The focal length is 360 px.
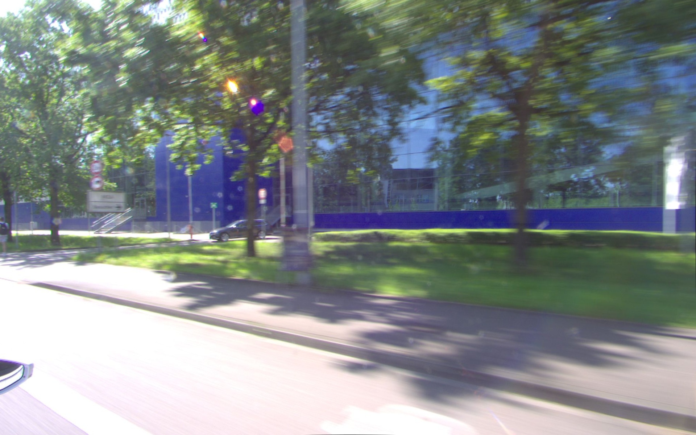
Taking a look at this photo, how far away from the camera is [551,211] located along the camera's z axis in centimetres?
2685

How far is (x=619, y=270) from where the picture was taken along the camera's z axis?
31.0 feet

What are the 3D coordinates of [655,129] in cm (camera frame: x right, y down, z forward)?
(868, -257, 1004)

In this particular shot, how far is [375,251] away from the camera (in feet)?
50.1

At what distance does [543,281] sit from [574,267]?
4294 millimetres

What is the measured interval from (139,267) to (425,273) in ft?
28.5

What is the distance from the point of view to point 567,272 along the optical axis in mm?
9845

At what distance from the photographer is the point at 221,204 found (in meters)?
36.6

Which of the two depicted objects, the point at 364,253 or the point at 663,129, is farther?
the point at 364,253

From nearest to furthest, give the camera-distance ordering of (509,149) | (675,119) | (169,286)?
(169,286) < (675,119) < (509,149)

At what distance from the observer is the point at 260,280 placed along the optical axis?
852 cm

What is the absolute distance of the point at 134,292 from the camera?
748 centimetres

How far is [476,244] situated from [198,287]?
37.3ft

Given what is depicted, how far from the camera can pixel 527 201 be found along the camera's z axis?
8947 millimetres

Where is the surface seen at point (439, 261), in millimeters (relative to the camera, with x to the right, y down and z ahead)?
(3198, 1259, 12431)

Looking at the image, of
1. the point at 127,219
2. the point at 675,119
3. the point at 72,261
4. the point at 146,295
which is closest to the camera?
the point at 146,295

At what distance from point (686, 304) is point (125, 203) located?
59.4ft

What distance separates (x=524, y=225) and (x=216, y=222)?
109 feet

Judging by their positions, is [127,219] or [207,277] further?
[127,219]

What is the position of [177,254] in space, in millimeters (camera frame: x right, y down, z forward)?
(-7011, 1193, 14546)

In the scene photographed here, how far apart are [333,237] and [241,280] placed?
470 inches

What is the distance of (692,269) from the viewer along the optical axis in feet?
32.2

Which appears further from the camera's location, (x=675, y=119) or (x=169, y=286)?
(x=675, y=119)
